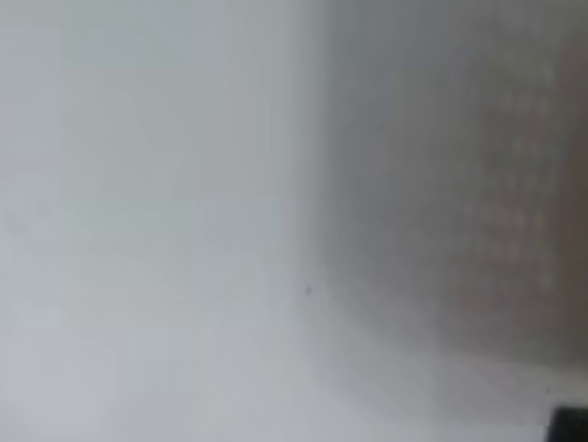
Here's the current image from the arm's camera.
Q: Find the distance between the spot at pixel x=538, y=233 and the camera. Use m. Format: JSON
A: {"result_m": 0.319}
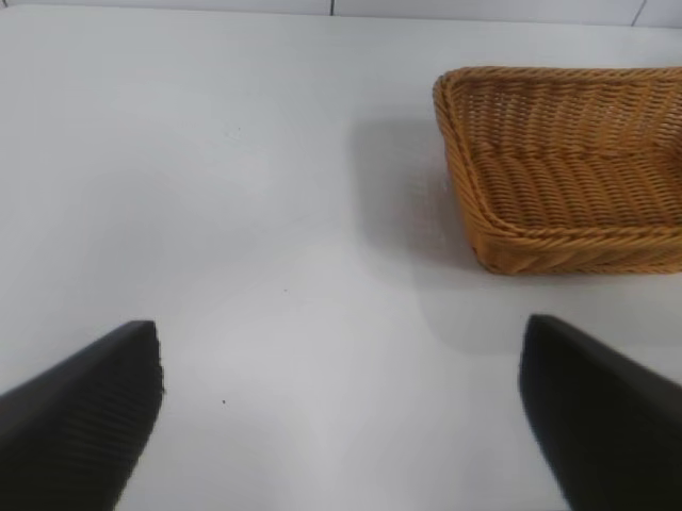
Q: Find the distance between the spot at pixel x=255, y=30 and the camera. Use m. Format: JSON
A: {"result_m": 0.644}
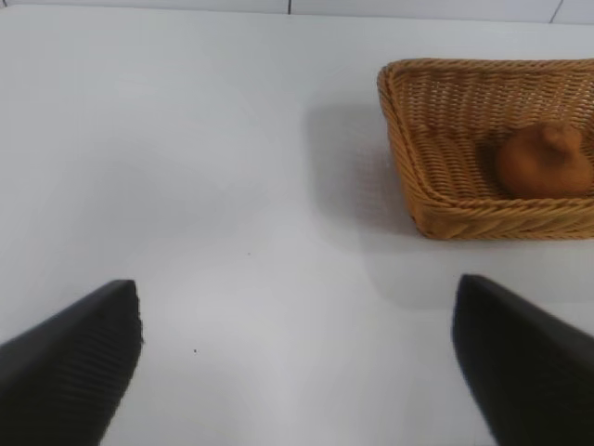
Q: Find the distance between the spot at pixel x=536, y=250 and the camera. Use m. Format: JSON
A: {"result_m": 0.446}
